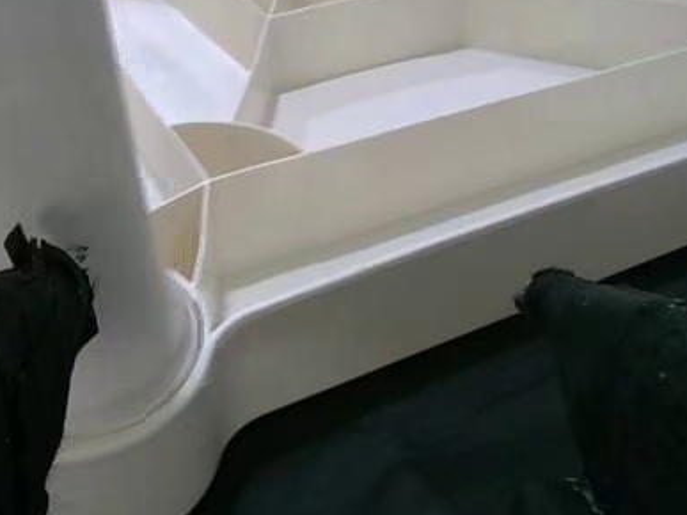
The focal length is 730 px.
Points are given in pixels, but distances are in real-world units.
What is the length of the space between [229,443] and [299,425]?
1.6cm

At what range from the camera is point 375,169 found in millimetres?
184

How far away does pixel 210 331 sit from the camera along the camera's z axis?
146mm

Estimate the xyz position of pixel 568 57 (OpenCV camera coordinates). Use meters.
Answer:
(0.097, -0.087, 0.321)

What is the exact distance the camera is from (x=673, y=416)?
0.076m

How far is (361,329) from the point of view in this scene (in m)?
0.169

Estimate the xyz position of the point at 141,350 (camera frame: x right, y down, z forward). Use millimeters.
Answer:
(-36, 16, 126)

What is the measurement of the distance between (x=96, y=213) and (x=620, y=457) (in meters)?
0.077

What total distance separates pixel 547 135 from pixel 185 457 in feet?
0.429

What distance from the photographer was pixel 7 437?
7.0 cm

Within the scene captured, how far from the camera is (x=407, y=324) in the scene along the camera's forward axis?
17.6cm

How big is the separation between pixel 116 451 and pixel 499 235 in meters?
0.095

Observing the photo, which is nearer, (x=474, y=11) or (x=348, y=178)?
(x=348, y=178)

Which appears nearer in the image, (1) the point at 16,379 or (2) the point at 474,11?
(1) the point at 16,379

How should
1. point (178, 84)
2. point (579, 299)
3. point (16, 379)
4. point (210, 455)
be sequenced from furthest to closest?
1. point (178, 84)
2. point (210, 455)
3. point (579, 299)
4. point (16, 379)

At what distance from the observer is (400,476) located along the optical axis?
0.159m

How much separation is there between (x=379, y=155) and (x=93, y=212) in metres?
0.091

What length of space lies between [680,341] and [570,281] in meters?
0.024

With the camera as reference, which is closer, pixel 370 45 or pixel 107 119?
pixel 107 119

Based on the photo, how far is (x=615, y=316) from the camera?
8.6cm

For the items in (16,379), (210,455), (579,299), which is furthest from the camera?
(210,455)

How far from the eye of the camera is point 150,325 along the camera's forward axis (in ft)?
0.414

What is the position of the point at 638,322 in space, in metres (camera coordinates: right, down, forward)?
(0.031, 0.007, 0.082)
